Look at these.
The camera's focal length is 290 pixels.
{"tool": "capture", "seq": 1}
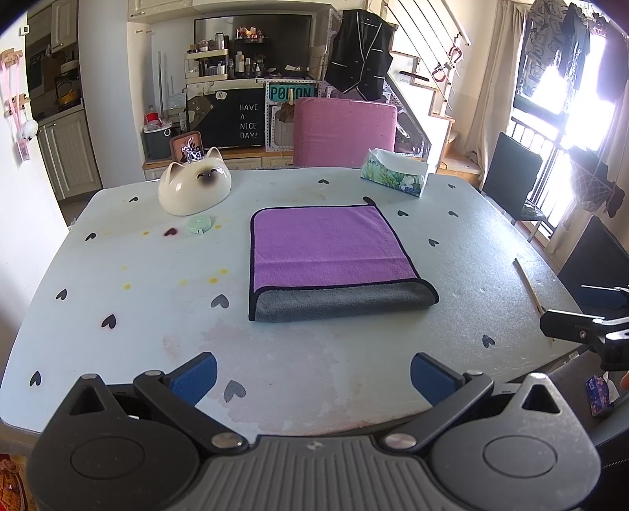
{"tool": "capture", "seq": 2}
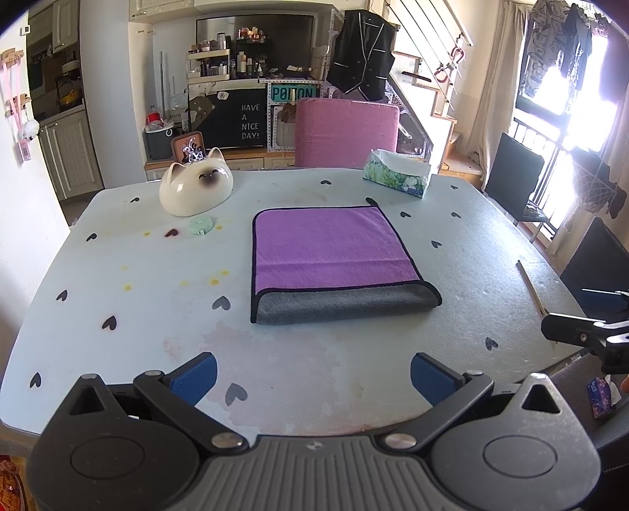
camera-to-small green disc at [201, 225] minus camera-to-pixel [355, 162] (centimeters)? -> -139.9
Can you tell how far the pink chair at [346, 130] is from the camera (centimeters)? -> 178.5
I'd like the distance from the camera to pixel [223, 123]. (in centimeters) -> 188.0
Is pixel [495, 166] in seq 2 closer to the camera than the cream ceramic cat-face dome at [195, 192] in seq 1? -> No
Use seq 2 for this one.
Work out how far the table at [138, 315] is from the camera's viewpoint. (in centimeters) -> 39.2
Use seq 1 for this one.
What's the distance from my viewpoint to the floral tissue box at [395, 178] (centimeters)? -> 70.2
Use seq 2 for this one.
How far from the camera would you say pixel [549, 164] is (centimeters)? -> 183.7
